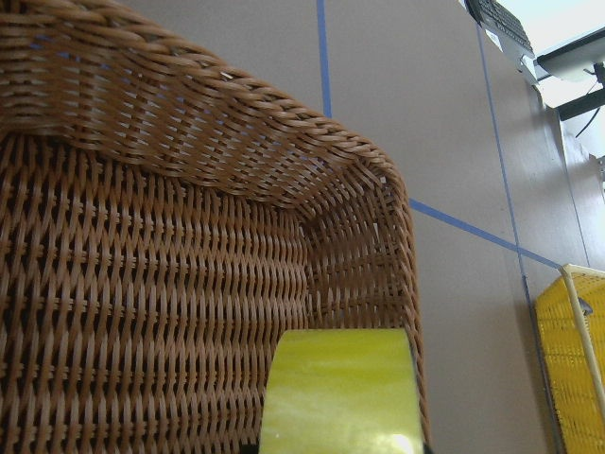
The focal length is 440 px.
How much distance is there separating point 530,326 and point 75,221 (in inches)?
22.22

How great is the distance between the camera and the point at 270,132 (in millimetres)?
220

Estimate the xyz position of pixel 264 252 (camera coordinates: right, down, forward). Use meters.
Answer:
(-0.022, 0.014, 0.257)

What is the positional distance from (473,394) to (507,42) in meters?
0.91

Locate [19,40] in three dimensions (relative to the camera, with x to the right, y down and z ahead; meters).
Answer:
(-0.097, -0.065, 0.150)

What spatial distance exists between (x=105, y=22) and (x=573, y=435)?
0.63 m

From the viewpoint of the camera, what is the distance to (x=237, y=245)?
246 mm

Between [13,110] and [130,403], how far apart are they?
0.422 ft

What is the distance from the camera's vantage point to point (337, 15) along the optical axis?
0.41 m

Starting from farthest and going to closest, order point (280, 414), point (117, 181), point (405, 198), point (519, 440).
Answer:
point (519, 440) > point (405, 198) > point (117, 181) > point (280, 414)

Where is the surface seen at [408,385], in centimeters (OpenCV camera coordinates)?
(3.3, 4.8, 13.6)

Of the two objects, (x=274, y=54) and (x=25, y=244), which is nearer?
(x=25, y=244)

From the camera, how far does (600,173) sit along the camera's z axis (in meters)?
1.26

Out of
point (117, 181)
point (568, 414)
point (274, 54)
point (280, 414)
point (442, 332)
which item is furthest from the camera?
point (568, 414)

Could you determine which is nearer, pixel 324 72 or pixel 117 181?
pixel 117 181

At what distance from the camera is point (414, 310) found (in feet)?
0.82

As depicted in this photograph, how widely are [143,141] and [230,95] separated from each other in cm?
4.7

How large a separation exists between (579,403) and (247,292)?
0.48m

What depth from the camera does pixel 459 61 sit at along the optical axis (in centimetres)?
62.1

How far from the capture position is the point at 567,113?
1055 millimetres

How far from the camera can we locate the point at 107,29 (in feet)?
0.52

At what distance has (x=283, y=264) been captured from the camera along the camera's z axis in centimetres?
26.7

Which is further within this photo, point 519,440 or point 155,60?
point 519,440
